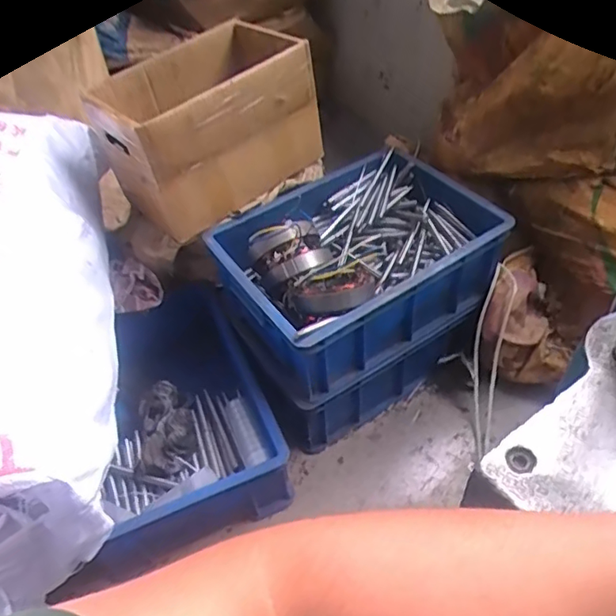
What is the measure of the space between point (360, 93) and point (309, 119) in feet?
2.208

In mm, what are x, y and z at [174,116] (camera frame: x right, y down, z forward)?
(-186, -266, 777)

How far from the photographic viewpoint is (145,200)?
2.925ft

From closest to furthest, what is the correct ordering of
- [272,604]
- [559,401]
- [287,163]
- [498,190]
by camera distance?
[272,604] → [559,401] → [287,163] → [498,190]

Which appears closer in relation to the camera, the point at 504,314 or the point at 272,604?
the point at 272,604

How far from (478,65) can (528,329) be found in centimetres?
50.4

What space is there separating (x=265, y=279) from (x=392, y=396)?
31.6cm

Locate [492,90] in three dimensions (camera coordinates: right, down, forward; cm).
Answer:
(31.2, -36.7, 94.2)

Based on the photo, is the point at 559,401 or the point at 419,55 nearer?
the point at 559,401

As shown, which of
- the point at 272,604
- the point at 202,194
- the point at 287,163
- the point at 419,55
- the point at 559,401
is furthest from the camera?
the point at 419,55

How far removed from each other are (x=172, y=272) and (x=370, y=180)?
1.276 feet

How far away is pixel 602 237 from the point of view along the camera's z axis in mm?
859

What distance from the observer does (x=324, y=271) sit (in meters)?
0.822

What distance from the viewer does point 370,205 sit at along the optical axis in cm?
98.8

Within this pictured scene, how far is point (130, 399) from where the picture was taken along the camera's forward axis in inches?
41.65

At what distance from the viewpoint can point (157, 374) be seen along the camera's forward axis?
1.066 metres

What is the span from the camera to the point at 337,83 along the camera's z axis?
5.216 feet

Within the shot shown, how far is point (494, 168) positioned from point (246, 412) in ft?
2.022

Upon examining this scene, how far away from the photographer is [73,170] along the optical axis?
92.3 cm

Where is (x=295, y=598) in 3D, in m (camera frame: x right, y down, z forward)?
(-0.005, 0.124, 0.239)

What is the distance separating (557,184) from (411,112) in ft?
2.195

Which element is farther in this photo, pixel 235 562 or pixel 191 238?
pixel 191 238

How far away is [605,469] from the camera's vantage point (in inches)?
16.28
